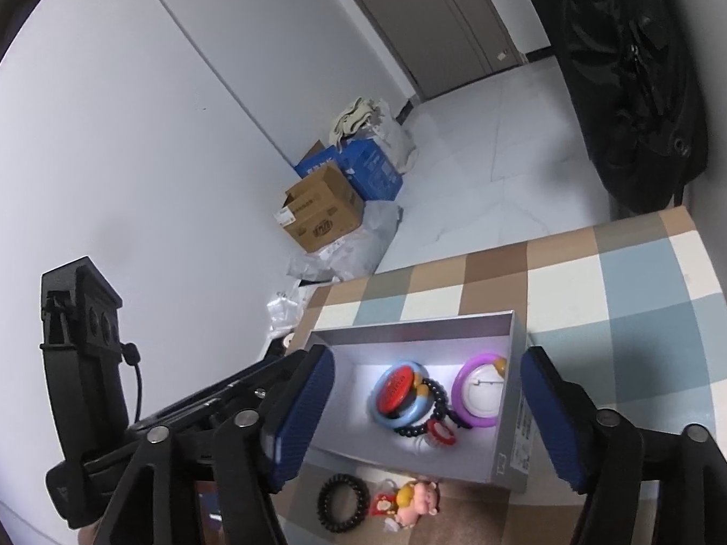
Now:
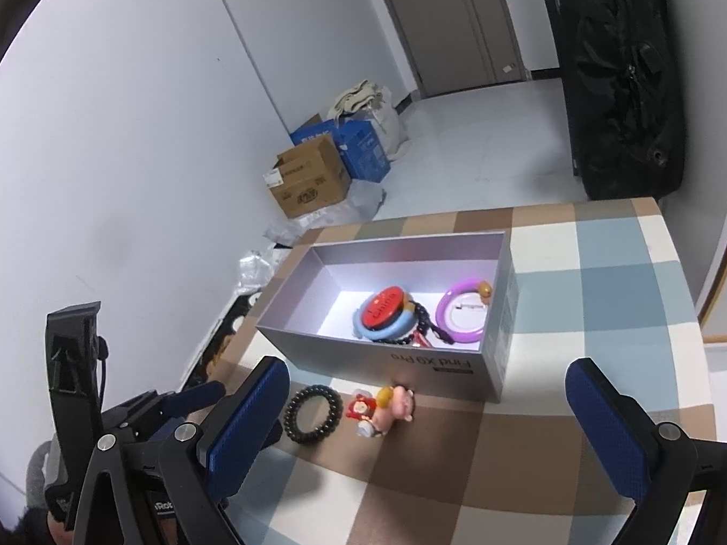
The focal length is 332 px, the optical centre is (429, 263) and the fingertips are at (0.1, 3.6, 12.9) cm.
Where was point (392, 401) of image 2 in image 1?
[413, 500]
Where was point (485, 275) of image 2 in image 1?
[499, 350]
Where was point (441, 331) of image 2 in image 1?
[458, 416]
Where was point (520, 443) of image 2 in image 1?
[547, 535]
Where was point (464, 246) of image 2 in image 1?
[471, 326]
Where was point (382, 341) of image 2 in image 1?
[399, 430]
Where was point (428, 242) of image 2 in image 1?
[430, 324]
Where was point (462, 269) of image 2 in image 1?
[474, 344]
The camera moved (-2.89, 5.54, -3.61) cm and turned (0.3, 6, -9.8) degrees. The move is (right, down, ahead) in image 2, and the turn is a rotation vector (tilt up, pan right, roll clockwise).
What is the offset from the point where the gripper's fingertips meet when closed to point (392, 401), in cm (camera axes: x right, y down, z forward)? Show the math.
Match in image 1: (413, 500)
Lens distortion: too large to triangulate
Estimated depth ≈ 20.3 cm
Right of the camera ≈ -2.4 cm
Down from the camera ≈ 9.0 cm
Offset = (right, down, depth) - fingertips = (-2.4, 9.0, 20.3) - (0.1, 3.6, 12.9) = (-2.5, 5.4, 7.4) cm
Would closing now pinch that exact spot? no
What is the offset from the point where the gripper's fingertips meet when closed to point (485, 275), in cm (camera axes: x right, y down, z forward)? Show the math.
Match in image 1: (499, 350)
Lens distortion: small
Without the rotation = (499, 350) rotated by (-0.3, -6, 9.8) degrees = (448, 358)
Disparity in y = 358 - 275 = 83 px
Pixels from centre = 358 - 263 = 95 px
Depth = (focal length × move down - pixels from centre × move ahead) / disparity = (332 × 5.54 - 95 × (-3.61)) / 83 = (1839.28 - (-342.95)) / 83 = 2182.23 / 83 = 26.3 cm
Right of the camera = (x - centre x) × depth / focal length = (485 - 429) × 26.3 / 332 = 4.4 cm
Down from the camera = (y - centre y) × depth / focal length = (275 - 263) × 26.3 / 332 = 1.0 cm
Offset = (right, down, depth) - fingertips = (4.4, 1.0, 26.3) - (0.1, 3.6, 12.9) = (4.3, -2.6, 13.4) cm
Would closing now pinch that exact spot? no
